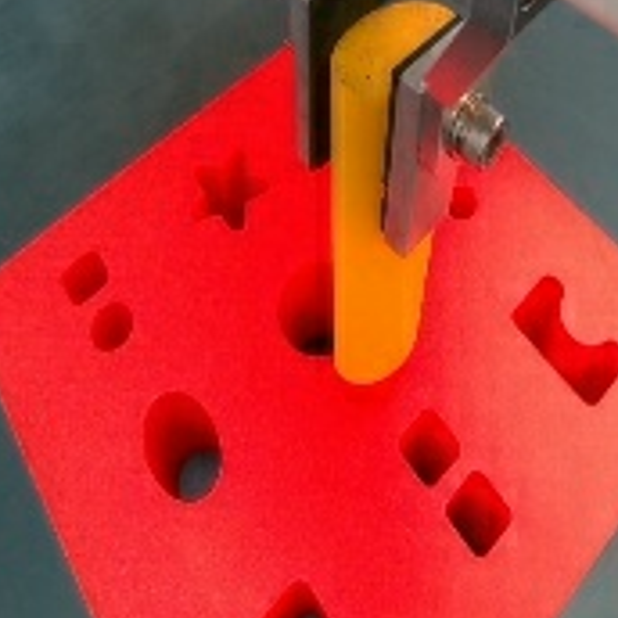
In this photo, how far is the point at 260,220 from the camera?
0.26 m

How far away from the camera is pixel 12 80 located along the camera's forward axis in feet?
0.97

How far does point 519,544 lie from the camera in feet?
0.64

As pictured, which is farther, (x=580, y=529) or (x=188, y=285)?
(x=188, y=285)

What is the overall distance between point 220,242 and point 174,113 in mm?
111

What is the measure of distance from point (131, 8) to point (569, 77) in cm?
26.8

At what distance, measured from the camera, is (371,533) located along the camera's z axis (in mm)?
199

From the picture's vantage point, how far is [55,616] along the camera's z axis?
0.801 feet

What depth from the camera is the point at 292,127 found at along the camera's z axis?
0.28m

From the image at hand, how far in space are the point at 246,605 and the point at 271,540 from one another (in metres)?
0.02

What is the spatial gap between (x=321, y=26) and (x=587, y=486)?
0.15 m

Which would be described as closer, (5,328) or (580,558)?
(580,558)

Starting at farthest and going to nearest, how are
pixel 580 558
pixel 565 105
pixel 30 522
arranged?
pixel 565 105, pixel 30 522, pixel 580 558

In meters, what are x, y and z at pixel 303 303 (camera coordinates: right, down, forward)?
(-0.002, -0.002, 0.260)

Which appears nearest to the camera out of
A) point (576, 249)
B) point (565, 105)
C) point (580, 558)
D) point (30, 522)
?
point (580, 558)

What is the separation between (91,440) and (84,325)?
0.04 m

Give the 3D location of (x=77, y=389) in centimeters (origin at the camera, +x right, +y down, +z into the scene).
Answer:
(-9.3, 2.4, 23.0)

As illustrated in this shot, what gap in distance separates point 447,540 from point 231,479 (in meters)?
0.08

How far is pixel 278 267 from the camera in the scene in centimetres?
24.6

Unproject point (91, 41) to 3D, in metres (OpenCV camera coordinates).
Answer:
(-0.119, -0.110, 0.309)

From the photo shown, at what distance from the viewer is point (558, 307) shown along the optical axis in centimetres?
23.0

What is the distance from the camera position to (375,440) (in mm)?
213

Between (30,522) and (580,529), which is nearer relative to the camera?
(580,529)
